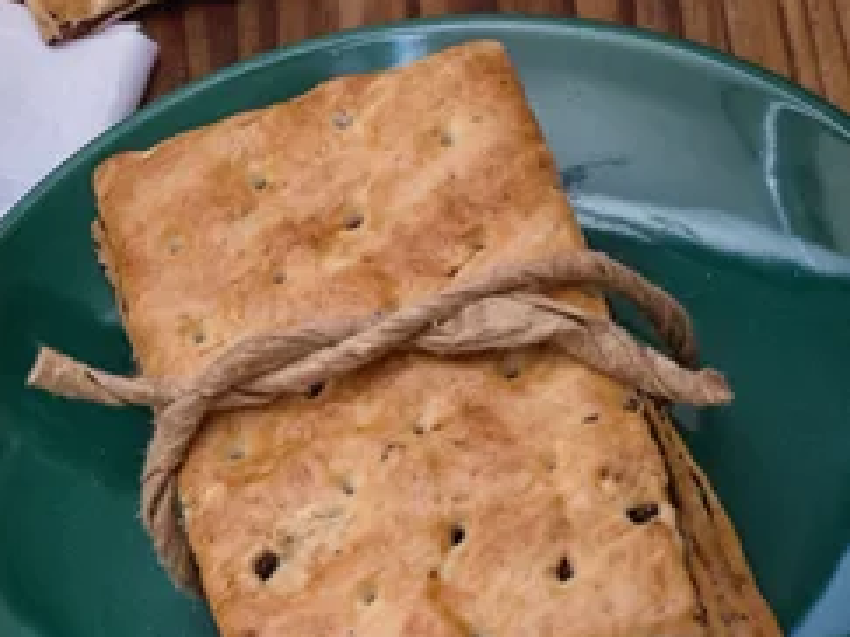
how far away is the twine bow from the camera in this shot
Use cm. A rough figure will do.
Answer:
52 cm
Quick sanity check: the point at (477, 404) more than 70 cm out from the camera?
Answer:
no
Less than 20 cm between the lens and the point at (78, 568)?
Answer:
no
